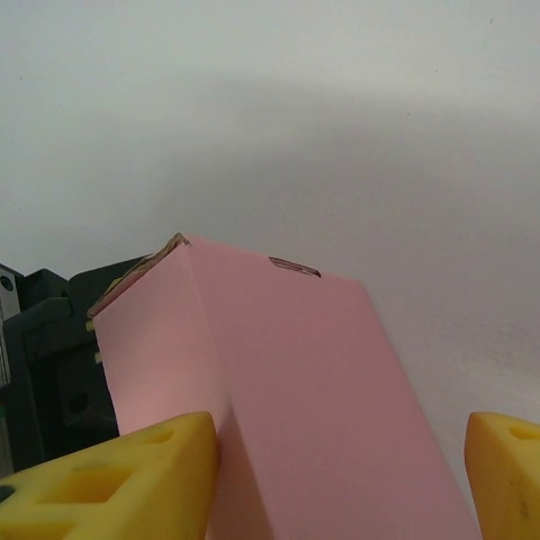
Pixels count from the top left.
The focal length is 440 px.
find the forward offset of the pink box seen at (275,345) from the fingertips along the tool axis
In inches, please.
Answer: 1.0 inches
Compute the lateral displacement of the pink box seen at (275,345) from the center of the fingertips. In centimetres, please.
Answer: 1.7 centimetres to the left
